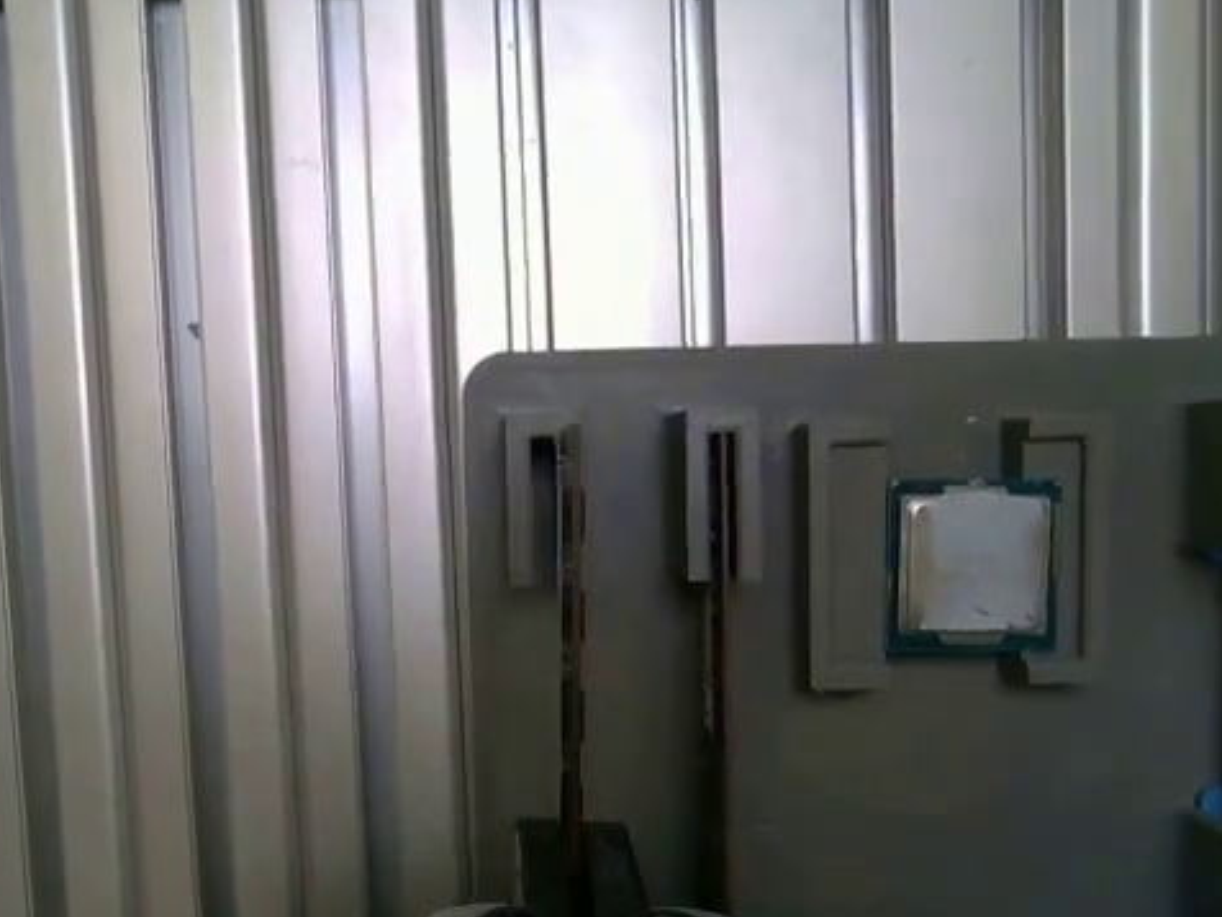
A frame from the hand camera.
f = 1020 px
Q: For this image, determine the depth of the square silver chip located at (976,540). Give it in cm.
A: 21
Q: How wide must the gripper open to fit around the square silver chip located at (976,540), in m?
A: 0.03
